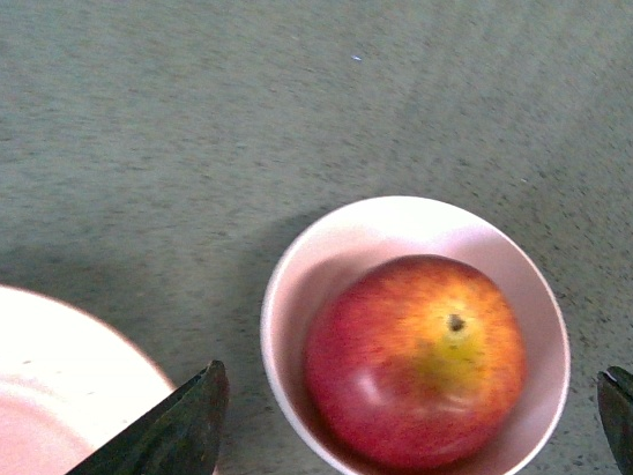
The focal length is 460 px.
How far ahead of the fingertips, in the direction they point, is the apple?
A. 1.1 cm B. 3.1 cm C. 1.9 cm
Answer:
B.
Does aligning the hand with the bowl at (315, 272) involve moving right?
A. No B. Yes
Answer:
A.
In 3D, how far are the fingertips from the plate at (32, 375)?
A. 15.3 cm B. 2.8 cm C. 4.9 cm D. 8.6 cm
Answer:
A.
Need depth of the bowl from the camera.
A. 50.1 cm B. 18.7 cm C. 11.4 cm D. 30.6 cm
Answer:
B.
